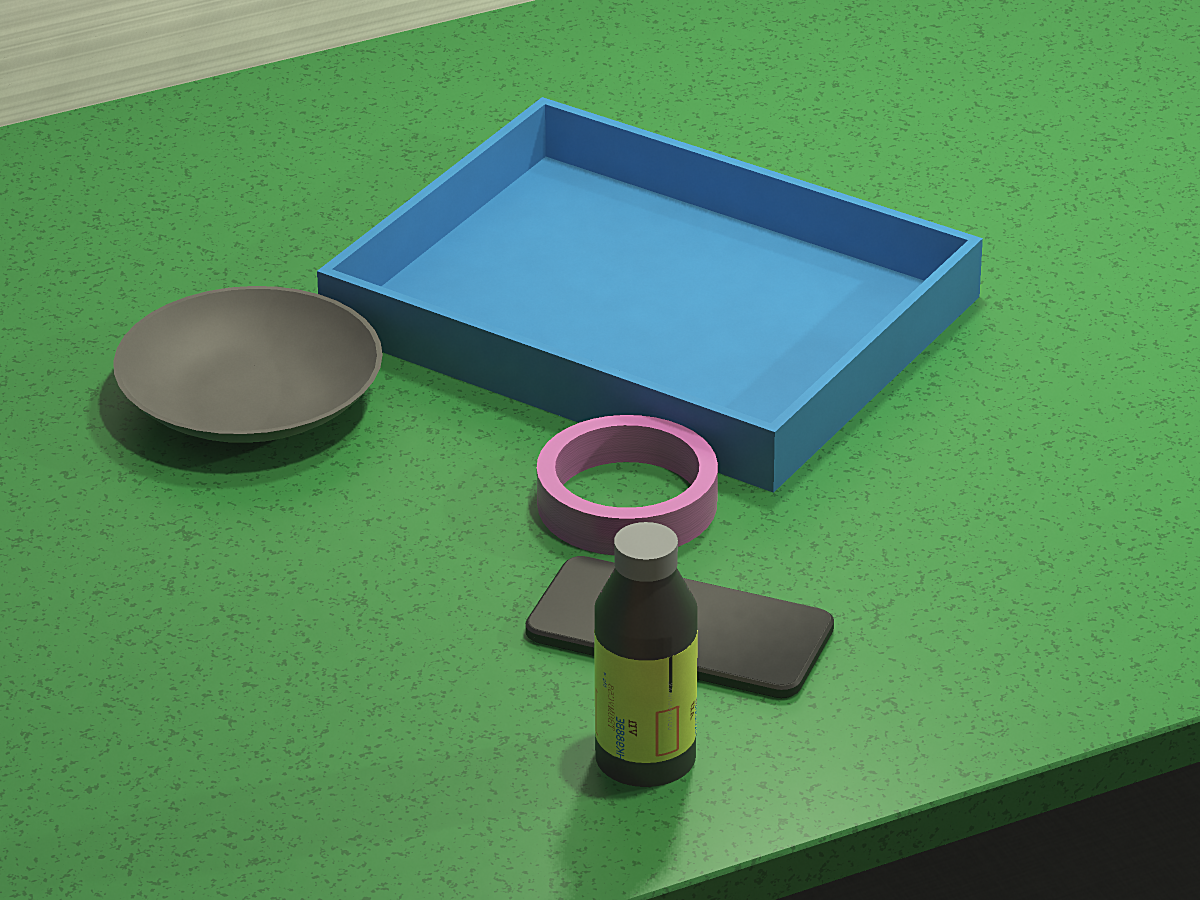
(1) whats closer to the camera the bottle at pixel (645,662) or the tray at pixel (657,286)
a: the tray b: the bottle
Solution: b
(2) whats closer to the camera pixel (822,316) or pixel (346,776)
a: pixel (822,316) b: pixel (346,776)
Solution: b
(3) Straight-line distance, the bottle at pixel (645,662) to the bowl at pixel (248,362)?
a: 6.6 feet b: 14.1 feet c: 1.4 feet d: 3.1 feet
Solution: c
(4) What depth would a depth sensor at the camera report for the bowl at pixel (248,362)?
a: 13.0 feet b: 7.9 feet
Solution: b
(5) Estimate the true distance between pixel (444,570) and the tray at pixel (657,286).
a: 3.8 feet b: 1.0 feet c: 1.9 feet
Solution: b
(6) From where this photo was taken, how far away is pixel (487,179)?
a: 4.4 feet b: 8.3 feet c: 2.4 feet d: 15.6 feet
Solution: b
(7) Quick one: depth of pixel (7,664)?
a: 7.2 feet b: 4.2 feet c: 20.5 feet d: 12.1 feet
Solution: a
